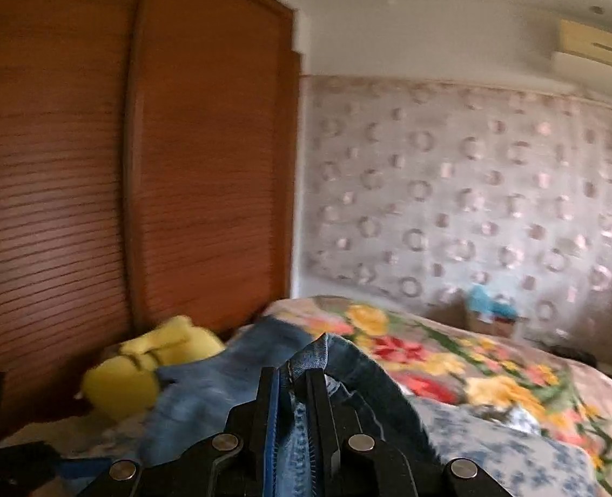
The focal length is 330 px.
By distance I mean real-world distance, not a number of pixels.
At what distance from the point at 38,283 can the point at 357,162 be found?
200.4 cm

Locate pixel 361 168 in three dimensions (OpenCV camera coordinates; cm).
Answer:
(37.3, -54.6, 223.0)

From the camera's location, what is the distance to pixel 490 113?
173.4cm

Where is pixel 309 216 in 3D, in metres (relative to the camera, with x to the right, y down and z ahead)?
(0.029, -0.239, 2.507)

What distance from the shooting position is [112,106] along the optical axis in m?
0.713

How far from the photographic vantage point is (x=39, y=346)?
1.991ft

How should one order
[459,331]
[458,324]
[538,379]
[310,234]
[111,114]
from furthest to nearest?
[310,234], [458,324], [459,331], [538,379], [111,114]

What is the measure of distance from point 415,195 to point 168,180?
158.8 centimetres

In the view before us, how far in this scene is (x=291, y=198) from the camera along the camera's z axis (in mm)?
1461

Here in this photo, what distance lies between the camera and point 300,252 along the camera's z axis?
2596 millimetres

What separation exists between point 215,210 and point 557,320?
1986 mm

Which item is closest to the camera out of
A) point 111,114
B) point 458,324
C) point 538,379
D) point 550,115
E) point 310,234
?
point 111,114

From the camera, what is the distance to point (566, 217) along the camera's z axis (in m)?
1.568

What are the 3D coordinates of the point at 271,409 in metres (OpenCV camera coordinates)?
(-0.009, 0.045, 0.088)

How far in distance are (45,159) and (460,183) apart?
6.634ft

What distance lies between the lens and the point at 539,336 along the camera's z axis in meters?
1.701

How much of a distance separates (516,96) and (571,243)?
91.5 centimetres

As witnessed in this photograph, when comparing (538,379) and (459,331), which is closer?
(538,379)

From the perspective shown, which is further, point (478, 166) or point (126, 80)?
point (478, 166)

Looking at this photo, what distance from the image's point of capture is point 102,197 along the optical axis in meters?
0.740

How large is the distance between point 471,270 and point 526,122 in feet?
3.275

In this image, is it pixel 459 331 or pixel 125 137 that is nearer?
pixel 125 137

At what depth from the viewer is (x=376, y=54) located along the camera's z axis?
2054 millimetres
